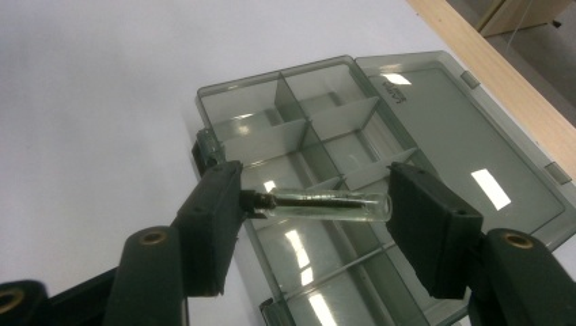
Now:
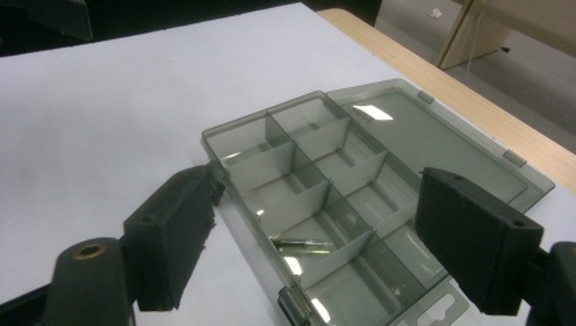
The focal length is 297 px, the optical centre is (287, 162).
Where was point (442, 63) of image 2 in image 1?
[482, 29]
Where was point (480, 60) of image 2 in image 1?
[524, 32]
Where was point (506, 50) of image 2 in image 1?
[556, 25]
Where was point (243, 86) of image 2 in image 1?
[258, 31]
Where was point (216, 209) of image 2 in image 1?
hidden
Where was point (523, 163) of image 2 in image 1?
[567, 181]
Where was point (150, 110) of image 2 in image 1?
[142, 46]
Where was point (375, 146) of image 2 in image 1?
[404, 138]
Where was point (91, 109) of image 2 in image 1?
[72, 34]
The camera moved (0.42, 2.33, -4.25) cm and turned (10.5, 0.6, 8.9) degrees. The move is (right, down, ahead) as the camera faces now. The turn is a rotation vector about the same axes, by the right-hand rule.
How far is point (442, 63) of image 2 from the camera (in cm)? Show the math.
In image 1: (482, 29)
Lens distortion: small
Corrected for the turn = (482, 29) rotated by (-10.5, -0.6, -8.9) degrees = (447, 65)
Disparity in x = 447 − 442 = 5 px, too small to triangulate
Depth by eye ≈ 153.9 cm
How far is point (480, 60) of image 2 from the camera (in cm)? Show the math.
In image 1: (524, 32)
Lens distortion: small
Corrected for the turn = (524, 32) rotated by (-10.5, -0.6, -8.9) degrees = (486, 62)
Disparity in x = 486 − 480 = 6 px, too small to triangulate
Depth by eye ≈ 167.4 cm
